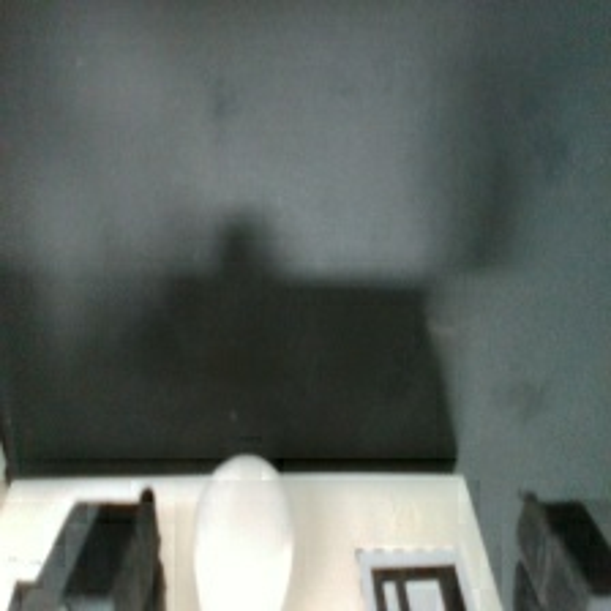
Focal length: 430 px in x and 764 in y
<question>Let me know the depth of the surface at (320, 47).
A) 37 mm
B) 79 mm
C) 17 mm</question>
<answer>B</answer>
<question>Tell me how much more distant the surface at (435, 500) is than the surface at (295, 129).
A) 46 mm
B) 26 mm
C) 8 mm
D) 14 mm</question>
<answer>B</answer>
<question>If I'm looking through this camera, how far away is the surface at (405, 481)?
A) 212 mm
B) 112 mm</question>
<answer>B</answer>
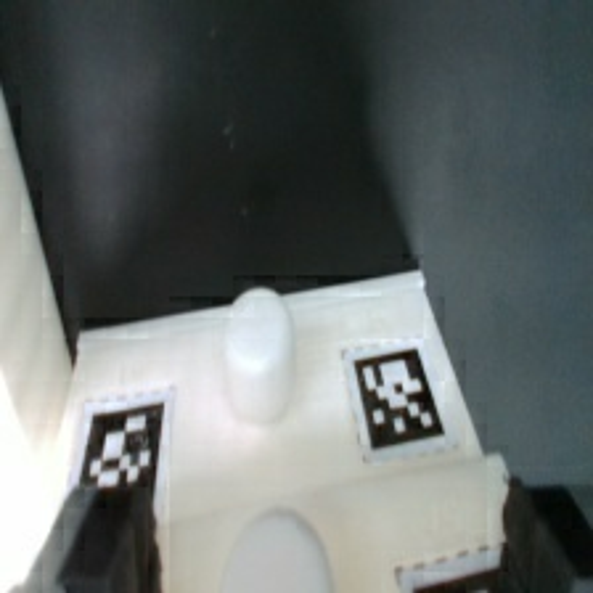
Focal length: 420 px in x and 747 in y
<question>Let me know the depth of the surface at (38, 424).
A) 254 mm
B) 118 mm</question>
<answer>B</answer>
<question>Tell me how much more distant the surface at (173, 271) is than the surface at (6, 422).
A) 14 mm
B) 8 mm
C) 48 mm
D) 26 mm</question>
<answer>D</answer>
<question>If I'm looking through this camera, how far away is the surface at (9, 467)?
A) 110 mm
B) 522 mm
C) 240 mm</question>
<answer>A</answer>
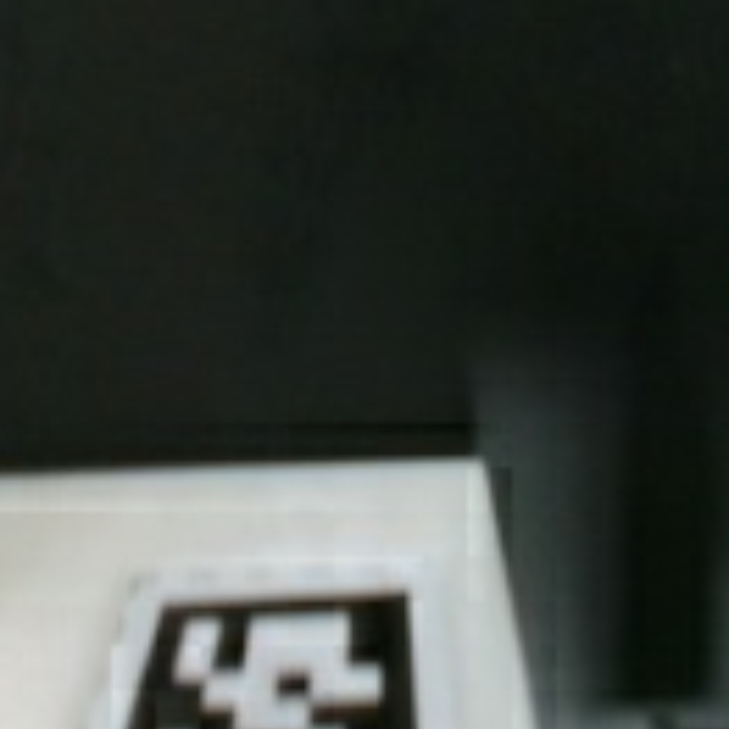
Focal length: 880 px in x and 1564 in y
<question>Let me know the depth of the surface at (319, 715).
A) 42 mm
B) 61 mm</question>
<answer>B</answer>
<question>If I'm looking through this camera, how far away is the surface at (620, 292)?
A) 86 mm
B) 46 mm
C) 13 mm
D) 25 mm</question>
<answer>A</answer>
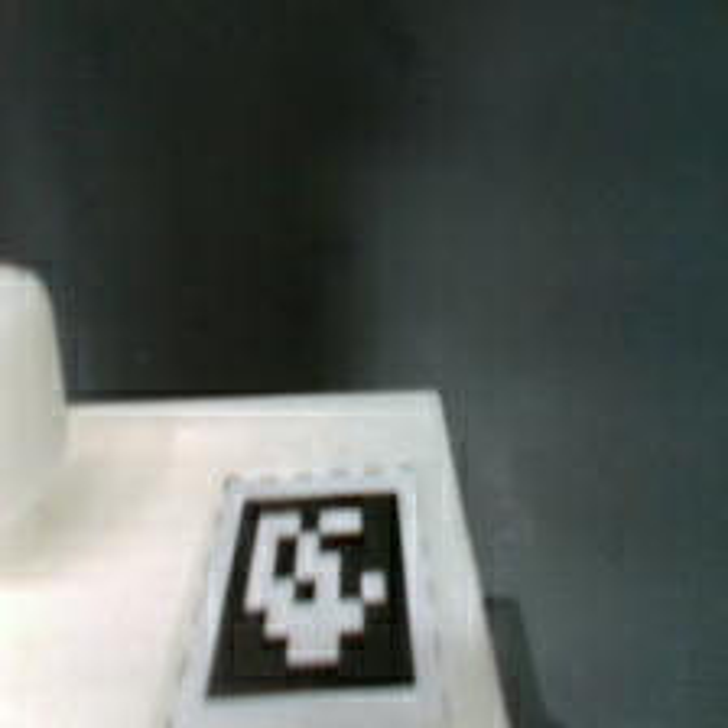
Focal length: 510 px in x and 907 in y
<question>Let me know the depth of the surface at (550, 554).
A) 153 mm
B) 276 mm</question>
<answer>A</answer>
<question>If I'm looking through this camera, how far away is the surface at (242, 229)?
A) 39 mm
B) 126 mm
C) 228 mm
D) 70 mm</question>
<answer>B</answer>
